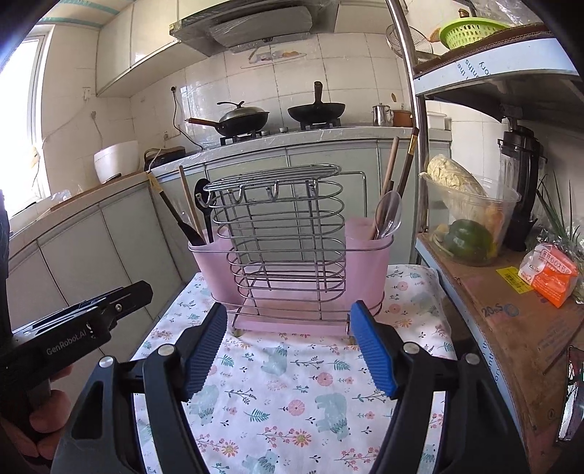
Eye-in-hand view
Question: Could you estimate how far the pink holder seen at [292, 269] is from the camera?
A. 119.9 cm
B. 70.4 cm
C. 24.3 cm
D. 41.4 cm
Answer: D.

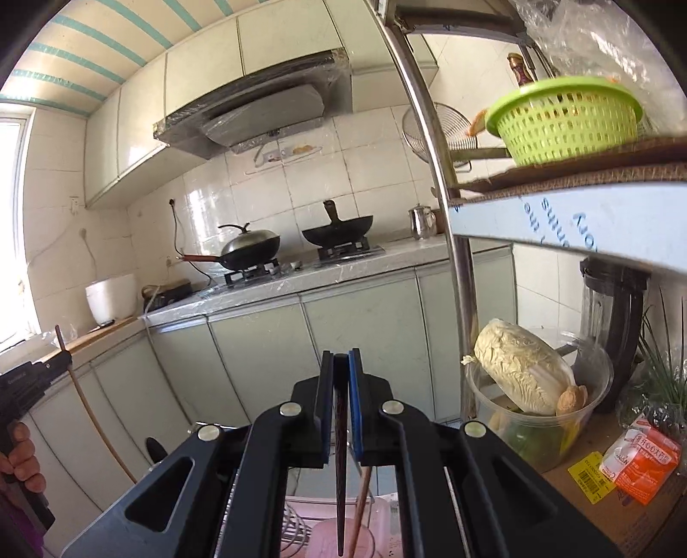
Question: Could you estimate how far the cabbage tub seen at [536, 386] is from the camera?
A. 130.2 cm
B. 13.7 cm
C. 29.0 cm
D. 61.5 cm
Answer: C.

